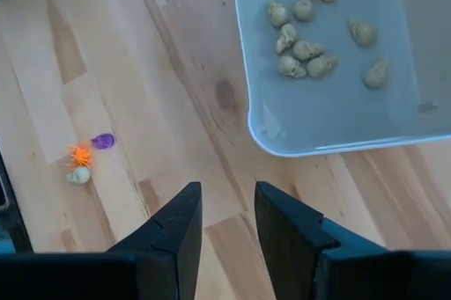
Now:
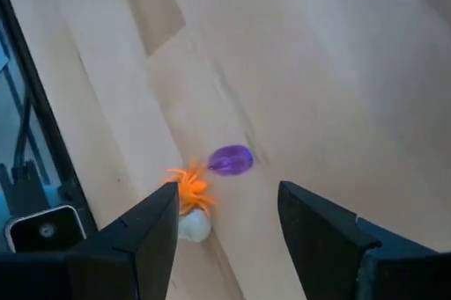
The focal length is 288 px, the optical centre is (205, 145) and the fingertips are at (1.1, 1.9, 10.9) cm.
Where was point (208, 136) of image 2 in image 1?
[93, 128]
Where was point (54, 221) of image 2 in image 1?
out of view
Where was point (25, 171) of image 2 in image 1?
out of view
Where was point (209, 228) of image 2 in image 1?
[88, 176]
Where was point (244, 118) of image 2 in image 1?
[112, 120]
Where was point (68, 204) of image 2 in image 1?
out of view
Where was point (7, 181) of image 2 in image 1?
out of view
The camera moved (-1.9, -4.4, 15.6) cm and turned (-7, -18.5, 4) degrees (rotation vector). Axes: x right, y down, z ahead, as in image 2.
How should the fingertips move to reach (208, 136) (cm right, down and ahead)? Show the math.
Same point in image 1: (93, 128)
Lens distortion: small
Without the rotation = (93, 128) rotated by (7, 18.5, -4) degrees = (188, 99)
Shift in y = 99 - 136 = -37 px
Pixels from centre = 99 - 145 = -46 px
Depth = (focal length · move down - pixels from centre · move ahead) / shift = (288 · (-4.4) - (-46) · 15.6) / (-37) = (-1267.2 - (-717.6)) / (-37) = -549.6 / (-37) = 14.9 cm
Right of the camera = (x - centre x) · depth / focal length = (208 - 205) · 14.9 / 288 = 0.2 cm
Down from the camera = (y - centre y) · depth / focal length = (136 - 145) · 14.9 / 288 = -0.5 cm
From the fingertips = (right, down, depth) - fingertips = (0.2, -0.5, 14.9) - (1.1, 1.9, 10.9) = (-0.9, -2.4, 4.0) cm
Would closing now pinch that exact spot? no
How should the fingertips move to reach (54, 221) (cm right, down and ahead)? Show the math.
Same point in image 1: out of view, so can't triangulate
Estimated depth ≈ 18.5 cm
Right of the camera = (x - centre x) · depth / focal length = (54 - 205) · 18.5 / 288 = -9.7 cm
Down from the camera = (y - centre y) · depth / focal length = (221 - 145) · 18.5 / 288 = 4.9 cm
From the fingertips = (right, down, depth) - fingertips = (-9.7, 4.9, 18.5) - (1.1, 1.9, 10.9) = (-10.8, 3.0, 7.6) cm
Would closing now pinch that exact spot? no
